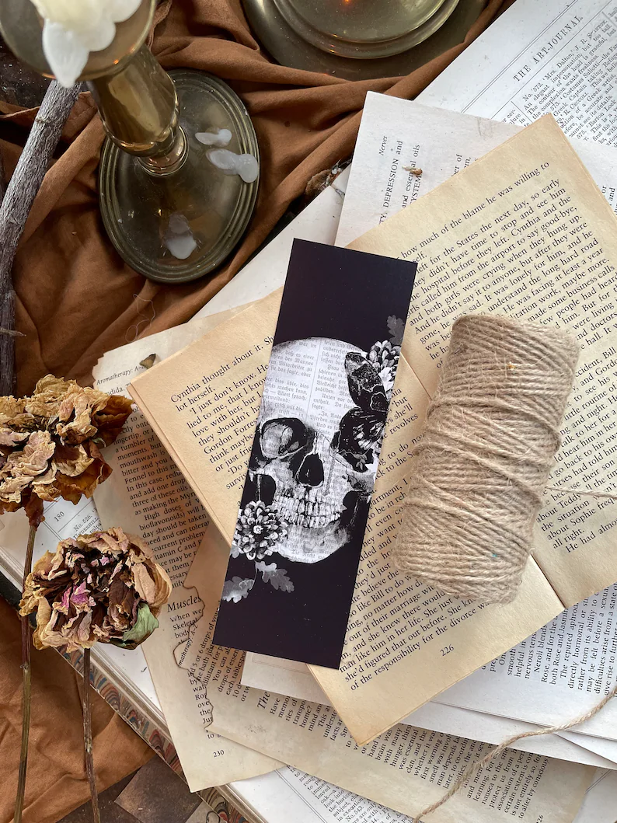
- Camera-to-bookmark at 315,454 range? Roughly is fine. Say it as you would aloud.
- thirty-eight centimetres
- distance from camera to the ball of twine at 486,458? Roughly is fine. Say it as you would aloud.
- thirty-five centimetres
- Where along the depth axis is the point at 583,217, counting from the camera? Roughly is fine. Say it as you would aloud.
- thirty-nine centimetres
- How far away does the point at 345,428 sit from the point where this was shot? Roughly is fine. Say it as you would aloud.
- thirty-eight centimetres
- camera to the point at 148,350 distance pls
Roughly is fine. Say it as you would aloud.
- forty-two centimetres
- distance from camera to the point at 277,0? Roughly is fine. Say it as you would aloud.
- forty-three centimetres
- I'm wondering how far the bookmark at 315,454 is from the point at 277,0. Roughly is fine. Say it as you would aloud.
- twenty-two centimetres
